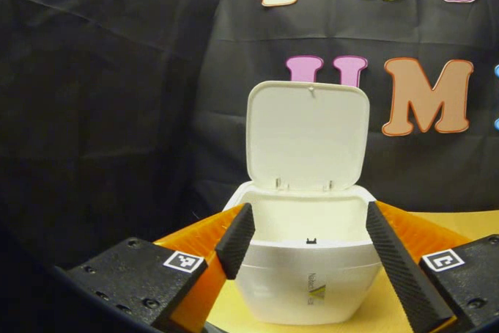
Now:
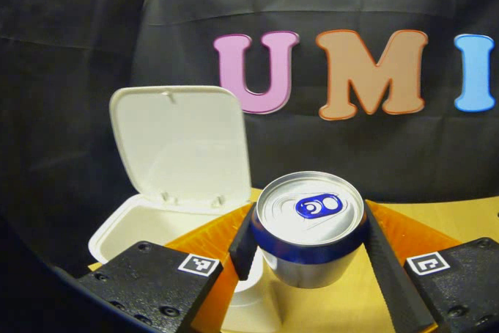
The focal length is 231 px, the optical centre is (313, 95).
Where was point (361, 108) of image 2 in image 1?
[417, 126]
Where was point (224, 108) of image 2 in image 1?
[355, 107]
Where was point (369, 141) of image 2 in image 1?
[422, 156]
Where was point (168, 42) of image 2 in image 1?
[239, 57]
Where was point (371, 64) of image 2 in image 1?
[427, 89]
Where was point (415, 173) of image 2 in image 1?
[459, 186]
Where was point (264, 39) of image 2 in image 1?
[336, 62]
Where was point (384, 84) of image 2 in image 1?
[437, 106]
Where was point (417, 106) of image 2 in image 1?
[463, 126]
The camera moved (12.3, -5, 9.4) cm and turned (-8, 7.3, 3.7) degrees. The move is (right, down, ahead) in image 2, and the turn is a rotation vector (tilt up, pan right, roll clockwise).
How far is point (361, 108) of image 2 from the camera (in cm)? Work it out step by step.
Match in image 1: (417, 126)
Lens distortion: too large to triangulate
Depth ≈ 69.2 cm
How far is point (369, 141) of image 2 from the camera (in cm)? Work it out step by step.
Match in image 1: (422, 156)
Lens distortion: too large to triangulate
Depth ≈ 70.3 cm
